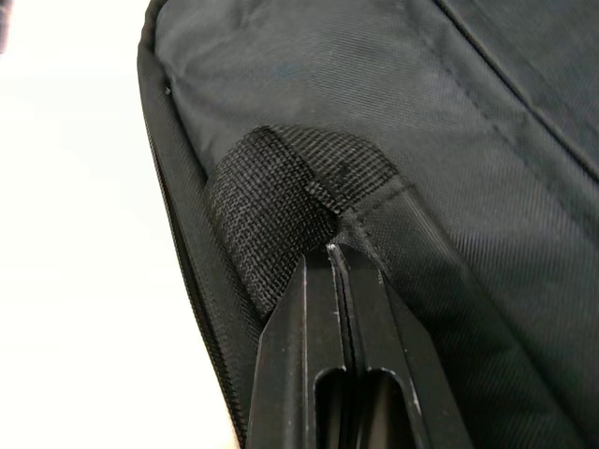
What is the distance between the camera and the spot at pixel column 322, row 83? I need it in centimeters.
The depth is 11.4 centimeters.
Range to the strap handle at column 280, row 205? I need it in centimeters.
10.0 centimeters from the camera.
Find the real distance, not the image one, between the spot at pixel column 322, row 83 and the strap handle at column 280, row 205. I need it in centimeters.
Looks like 4.3 centimeters.
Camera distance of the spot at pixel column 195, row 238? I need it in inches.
I'd estimate 4.2 inches.
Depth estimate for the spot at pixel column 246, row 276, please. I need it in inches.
Approximately 3.9 inches.
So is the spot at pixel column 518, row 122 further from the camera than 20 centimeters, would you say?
No.
